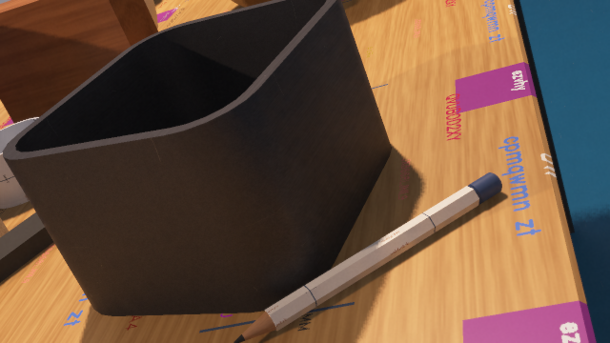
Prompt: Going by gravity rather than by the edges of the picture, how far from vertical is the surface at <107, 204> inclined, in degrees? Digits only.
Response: 0

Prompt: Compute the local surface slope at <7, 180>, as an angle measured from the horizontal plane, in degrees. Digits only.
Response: 89

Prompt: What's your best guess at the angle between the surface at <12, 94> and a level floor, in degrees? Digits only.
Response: 90

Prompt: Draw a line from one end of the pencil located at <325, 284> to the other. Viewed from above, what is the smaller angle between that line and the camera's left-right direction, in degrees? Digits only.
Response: 27

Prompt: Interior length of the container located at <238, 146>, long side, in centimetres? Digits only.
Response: 12.1

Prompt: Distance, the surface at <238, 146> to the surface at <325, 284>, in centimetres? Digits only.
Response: 5.9

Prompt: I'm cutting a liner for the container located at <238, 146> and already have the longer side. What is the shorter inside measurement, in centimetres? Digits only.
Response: 10.7

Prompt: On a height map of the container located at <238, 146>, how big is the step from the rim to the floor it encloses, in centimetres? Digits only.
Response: 7.2

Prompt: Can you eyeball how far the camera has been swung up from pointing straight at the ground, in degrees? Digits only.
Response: 65

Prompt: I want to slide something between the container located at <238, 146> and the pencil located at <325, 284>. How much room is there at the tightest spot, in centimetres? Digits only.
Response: 0.5

